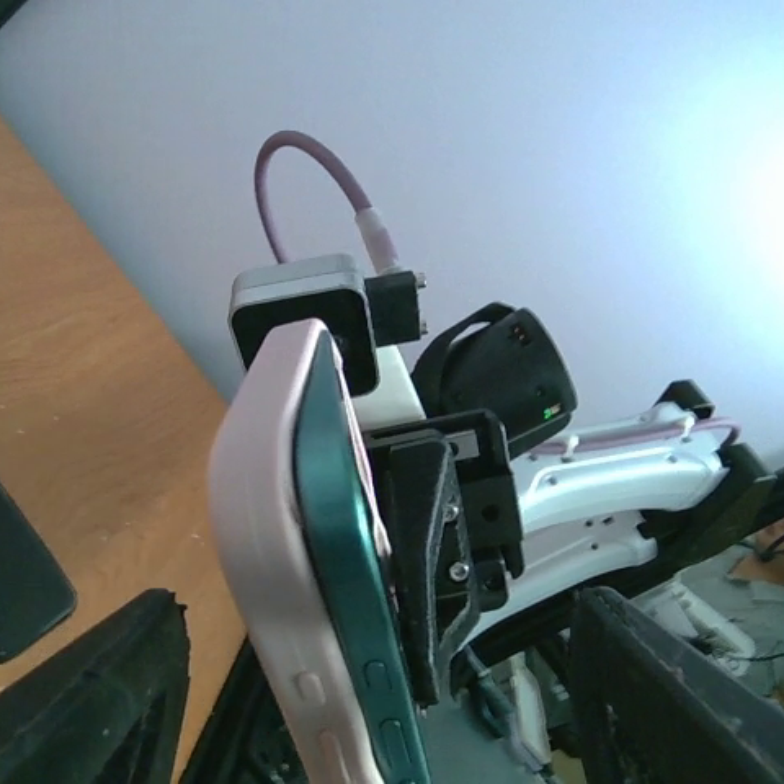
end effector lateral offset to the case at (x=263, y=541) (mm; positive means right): -16
